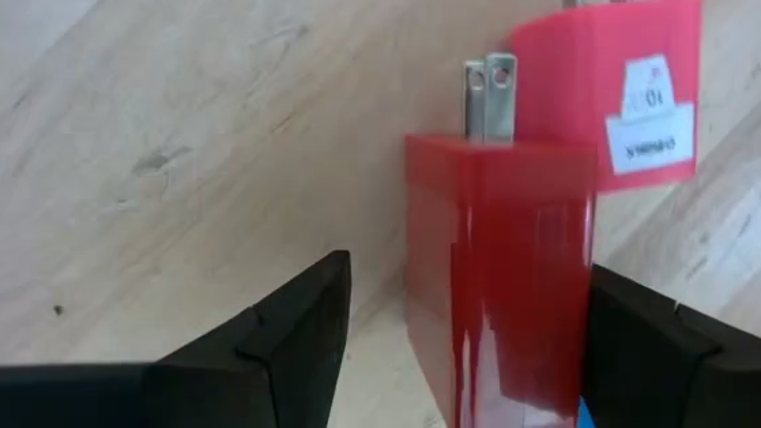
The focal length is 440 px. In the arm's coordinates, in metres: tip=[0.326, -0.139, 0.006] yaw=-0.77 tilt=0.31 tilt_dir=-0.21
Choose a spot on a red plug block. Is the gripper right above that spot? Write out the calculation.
Red plug block: at (503, 251)
Going straight down, the gripper lands at: (446, 264)
Gap right in the picture ≈ -0.001 m
Gap up in the picture ≈ 0.014 m
Picture right, in the arm's axes = (cos(yaw), sin(yaw)) = (cos(-0.77), sin(-0.77)) = (0.718, -0.696)
Picture up, in the arm's axes = (-sin(yaw), cos(yaw)) = (0.696, 0.718)
Move = gap right × picture right + gap up × picture up = -0.001 × (0.718, -0.696) + 0.014 × (0.696, 0.718) = (0.009, 0.011) m
Target = tip + move = (0.326, -0.139) + (0.009, 0.011) = (0.335, -0.128) m
Length of the move = √(0.009² + 0.011²) = 0.014 m
Lined up (within 0.02 m)? 0.014 < 0.02, so yes
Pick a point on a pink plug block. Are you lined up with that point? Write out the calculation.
Pink plug block: at (620, 87)
Going straight down, the gripper lands at: (446, 264)
Gap right in the picture ≈ 0.029 m
Gap up in the picture ≈ 0.042 m
Picture right, in the arm's axes = (cos(yaw), sin(yaw)) = (cos(-0.77), sin(-0.77)) = (0.718, -0.696)
Picture up, in the arm's axes = (-sin(yaw), cos(yaw)) = (0.696, 0.718)
Move = gap right × picture right + gap up × picture up = 0.029 × (0.718, -0.696) + 0.042 × (0.696, 0.718) = (0.050, 0.010) m
Target = tip + move = (0.326, -0.139) + (0.050, 0.010) = (0.376, -0.129) m
Length of the move = √(0.050² + 0.010²) = 0.051 m
Lined up (within 0.02 m)? 0.051 ≥ 0.02, so no
